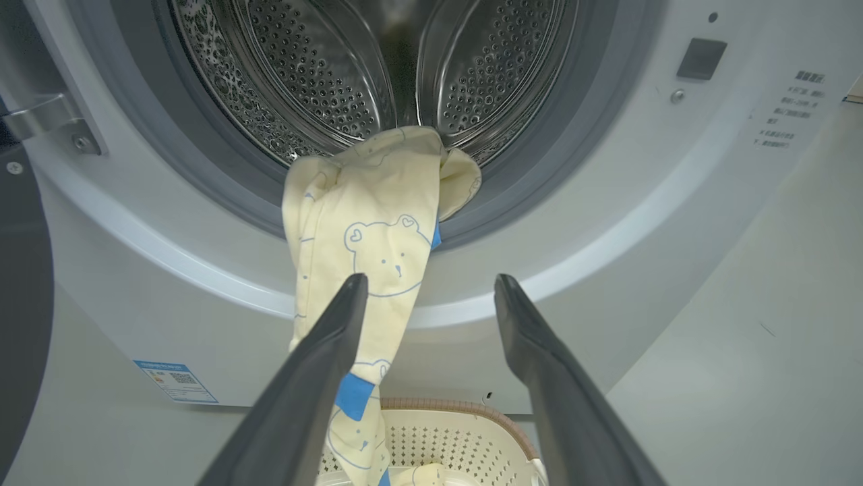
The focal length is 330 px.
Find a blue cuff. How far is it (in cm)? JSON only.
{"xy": [354, 389], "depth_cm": 23.1}
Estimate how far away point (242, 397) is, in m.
0.408
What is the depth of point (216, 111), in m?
0.268
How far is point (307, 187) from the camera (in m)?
0.265
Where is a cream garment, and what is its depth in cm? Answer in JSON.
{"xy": [367, 201], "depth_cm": 26.2}
